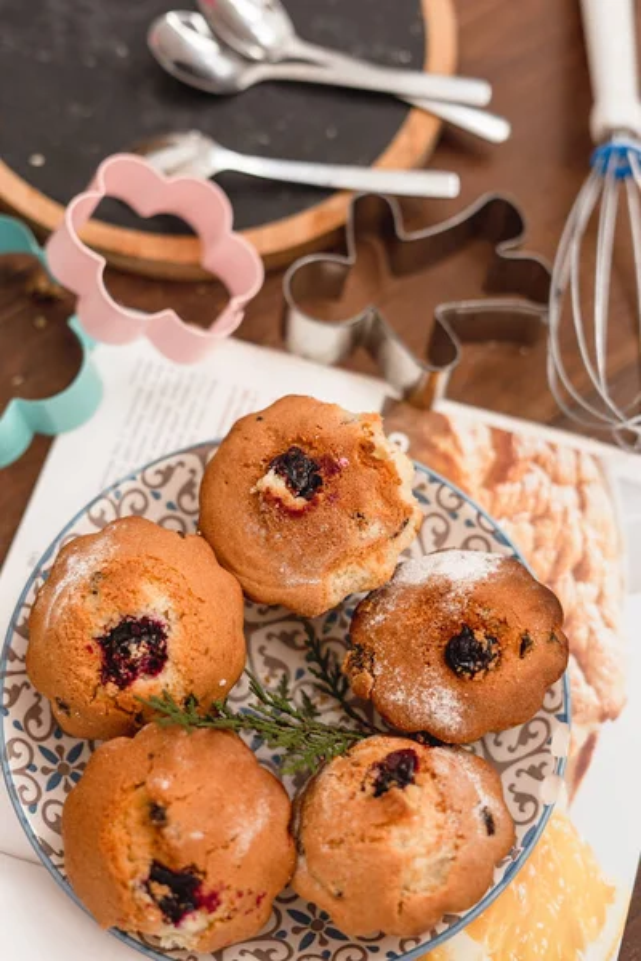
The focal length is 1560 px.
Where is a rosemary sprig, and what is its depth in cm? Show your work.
Location: (266, 724)
Endpoints: (138, 699), (364, 737)
Span in pixels = √((364 − 138)² + (737 − 699)²) = 229 px
Physical span ≈ 7.2 cm
Depth = focal length × physical span / span in pixels = 1560 × 7.2 / 229 = 49.0 cm
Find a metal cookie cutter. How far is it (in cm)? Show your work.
Location: (409, 258)
Endpoints: (287, 319), (547, 268)
Span in pixels = √((547 − 287)² + (319 − 268)²) = 265 px
Physical span ≈ 9.9 cm
Depth = focal length × physical span / span in pixels = 1560 × 9.9 / 265 = 58.3 cm
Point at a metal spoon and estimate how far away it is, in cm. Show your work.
Location: (244, 74)
Endpoints: (148, 42), (487, 100)
Span in pixels = √((487 − 148)² + (100 − 42)²) = 344 px
Physical span ≈ 13.3 cm
Depth = focal length × physical span / span in pixels = 1560 × 13.3 / 344 = 60.3 cm
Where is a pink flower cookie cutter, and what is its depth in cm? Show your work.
Location: (151, 204)
Endpoints: (71, 201), (242, 316)
Span in pixels = √((242 − 71)² + (316 − 201)²) = 206 px
Physical span ≈ 7.5 cm
Depth = focal length × physical span / span in pixels = 1560 × 7.5 / 206 = 56.8 cm
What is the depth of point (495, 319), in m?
0.58
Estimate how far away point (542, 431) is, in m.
0.58
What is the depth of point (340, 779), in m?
0.48
